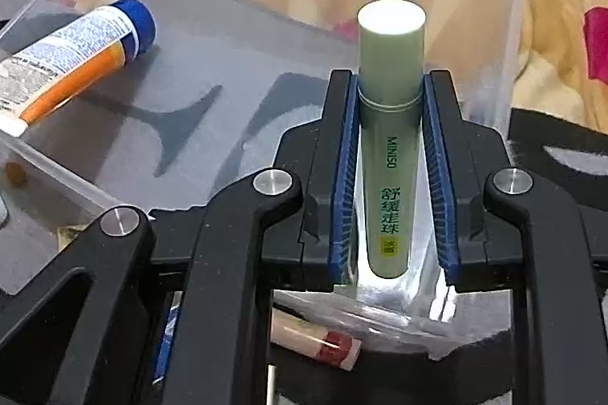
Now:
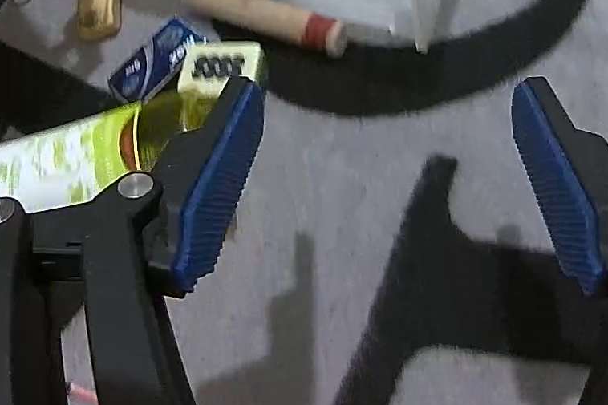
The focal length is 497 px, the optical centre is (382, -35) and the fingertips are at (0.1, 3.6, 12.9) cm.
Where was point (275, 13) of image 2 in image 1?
[291, 332]
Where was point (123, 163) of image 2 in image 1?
out of view
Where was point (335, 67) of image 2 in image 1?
[346, 375]
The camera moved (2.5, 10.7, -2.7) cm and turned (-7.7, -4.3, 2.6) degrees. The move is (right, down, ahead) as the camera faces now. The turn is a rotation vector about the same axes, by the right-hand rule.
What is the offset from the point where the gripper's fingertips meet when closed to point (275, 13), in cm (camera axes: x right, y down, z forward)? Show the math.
Match in image 1: (291, 332)
Lens distortion: too large to triangulate
Depth by eye: about 20.8 cm
Right of the camera = (x - centre x) * depth / focal length = (275 - 382) * 20.8 / 497 = -4.5 cm
Down from the camera = (y - centre y) * depth / focal length = (13 - (-35)) * 20.8 / 497 = 2.0 cm
From the fingertips = (right, down, depth) - fingertips = (-4.5, 2.0, 20.8) - (0.1, 3.6, 12.9) = (-4.6, -1.6, 7.9) cm
Between the fingers? no
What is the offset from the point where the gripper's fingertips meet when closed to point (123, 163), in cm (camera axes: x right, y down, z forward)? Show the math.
Match in image 1: out of view, so can't triangulate
Depth by eye: about 14.1 cm
Right of the camera: about -8.7 cm
Down from the camera: about 6.7 cm
From the fingertips = (right, down, depth) - fingertips = (-8.7, 6.7, 14.1) - (0.1, 3.6, 12.9) = (-8.8, 3.1, 1.2) cm
Between the fingers? no
